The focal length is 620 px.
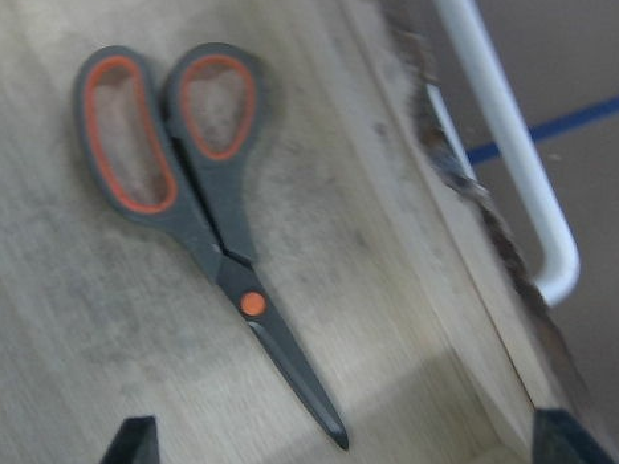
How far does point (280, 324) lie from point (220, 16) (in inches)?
5.26

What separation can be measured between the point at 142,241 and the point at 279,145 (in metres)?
0.071

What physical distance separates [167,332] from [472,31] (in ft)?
0.571

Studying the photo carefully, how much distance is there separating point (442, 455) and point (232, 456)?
9.6 centimetres

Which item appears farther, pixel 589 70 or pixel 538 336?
pixel 589 70

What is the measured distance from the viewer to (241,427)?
272 mm

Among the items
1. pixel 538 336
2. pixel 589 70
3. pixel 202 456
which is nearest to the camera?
pixel 538 336

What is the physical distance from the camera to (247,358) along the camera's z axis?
27.0cm

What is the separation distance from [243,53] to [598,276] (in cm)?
26.6

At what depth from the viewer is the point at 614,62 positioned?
369mm

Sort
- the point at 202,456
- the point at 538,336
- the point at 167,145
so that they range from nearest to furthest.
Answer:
the point at 538,336
the point at 167,145
the point at 202,456

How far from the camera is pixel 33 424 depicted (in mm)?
256

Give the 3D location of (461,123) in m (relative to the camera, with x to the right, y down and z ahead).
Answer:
(0.092, -0.065, 0.372)

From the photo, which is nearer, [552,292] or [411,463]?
[552,292]

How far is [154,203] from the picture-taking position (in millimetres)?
257

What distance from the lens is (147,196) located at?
25.7 cm

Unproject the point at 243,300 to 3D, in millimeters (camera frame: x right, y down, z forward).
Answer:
(-28, 29, 260)

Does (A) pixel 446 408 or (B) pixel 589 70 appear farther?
(B) pixel 589 70

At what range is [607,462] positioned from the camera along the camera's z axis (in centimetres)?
12.2

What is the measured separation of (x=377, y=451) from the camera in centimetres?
28.4

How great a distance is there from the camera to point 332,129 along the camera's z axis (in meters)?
0.270

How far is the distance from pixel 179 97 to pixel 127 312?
0.303 feet

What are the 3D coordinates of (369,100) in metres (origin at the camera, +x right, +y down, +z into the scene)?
(0.022, -0.050, 0.231)
